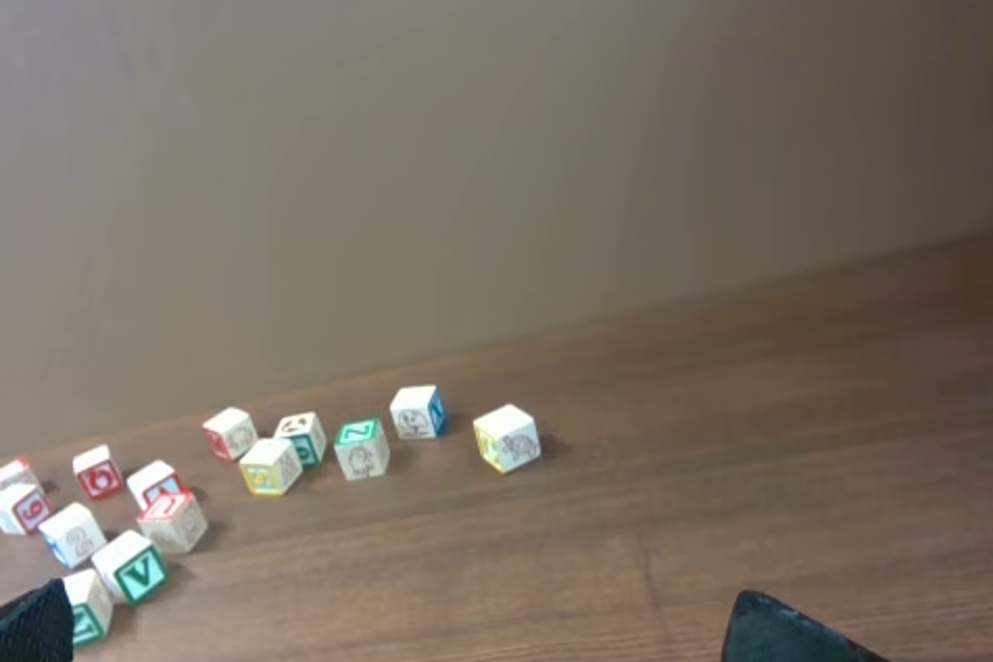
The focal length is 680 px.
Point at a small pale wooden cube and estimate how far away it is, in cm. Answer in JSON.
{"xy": [74, 535], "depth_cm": 47.5}
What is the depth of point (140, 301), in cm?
62.8
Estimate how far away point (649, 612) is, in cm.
31.3
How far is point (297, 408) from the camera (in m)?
0.621
